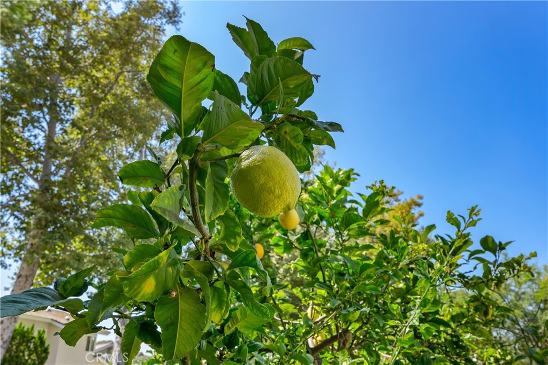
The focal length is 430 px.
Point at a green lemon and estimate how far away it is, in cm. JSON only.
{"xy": [265, 181], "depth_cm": 46.4}
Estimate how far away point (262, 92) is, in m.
0.482
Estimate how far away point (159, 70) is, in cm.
43.7
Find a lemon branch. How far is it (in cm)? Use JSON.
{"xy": [195, 199], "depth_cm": 44.1}
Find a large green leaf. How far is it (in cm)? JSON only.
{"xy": [182, 79], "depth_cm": 44.3}
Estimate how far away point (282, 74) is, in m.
0.477
